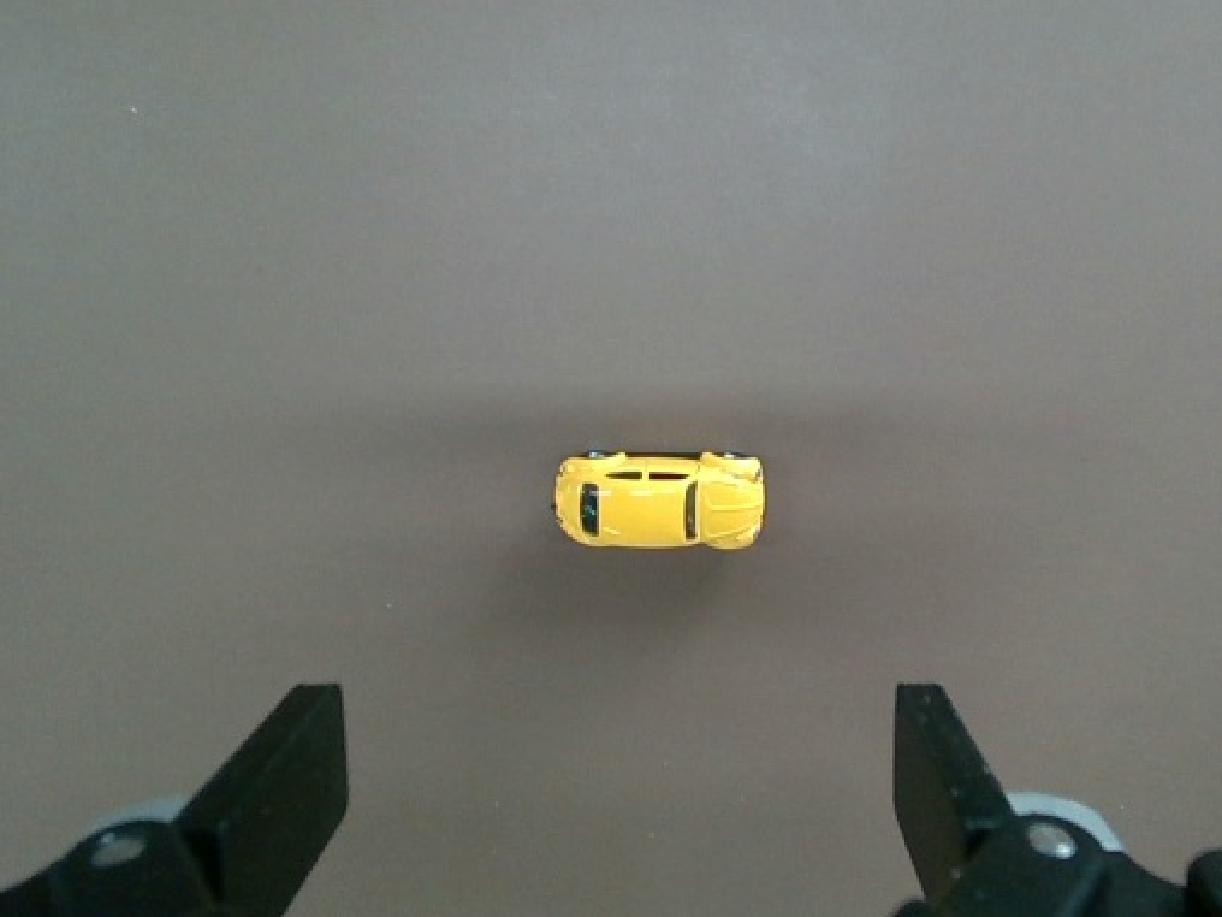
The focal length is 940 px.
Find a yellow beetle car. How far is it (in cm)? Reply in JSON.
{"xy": [617, 497], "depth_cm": 45.1}
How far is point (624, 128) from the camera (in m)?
0.468
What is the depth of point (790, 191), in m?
0.471
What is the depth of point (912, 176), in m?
0.470
